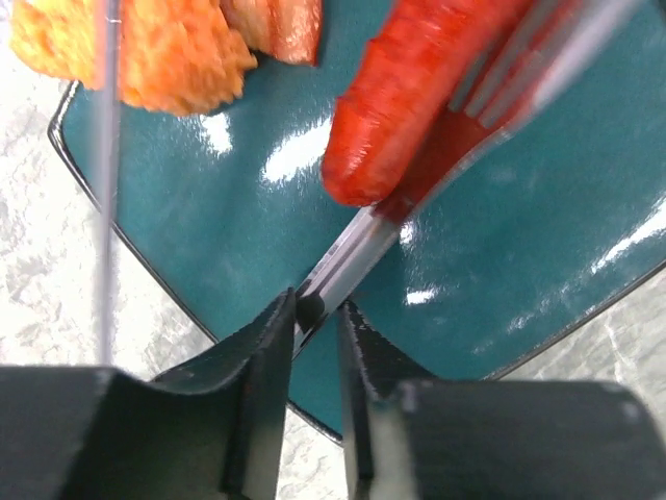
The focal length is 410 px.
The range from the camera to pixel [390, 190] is 12 cm.
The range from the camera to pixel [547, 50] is 11 cm.
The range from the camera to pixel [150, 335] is 19 cm.
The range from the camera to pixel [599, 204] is 14 cm.
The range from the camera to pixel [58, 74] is 12 cm.
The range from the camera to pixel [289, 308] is 14 cm.
